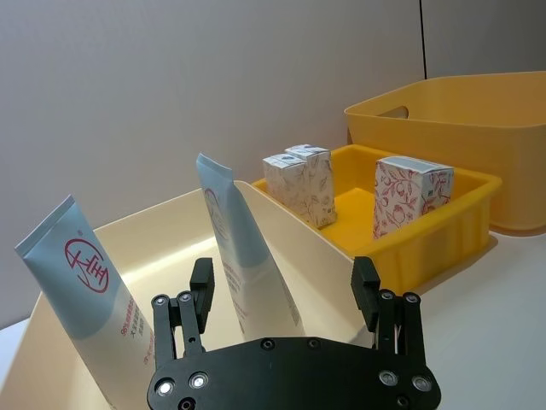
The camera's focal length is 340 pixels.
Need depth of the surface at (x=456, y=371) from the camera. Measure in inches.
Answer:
It's roughly 9.1 inches from the lens.
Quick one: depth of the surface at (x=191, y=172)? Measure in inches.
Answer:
Somewhere near 18.4 inches.
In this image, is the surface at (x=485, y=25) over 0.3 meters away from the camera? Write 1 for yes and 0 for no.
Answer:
1
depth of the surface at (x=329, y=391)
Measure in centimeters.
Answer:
Its depth is about 10.7 centimeters.
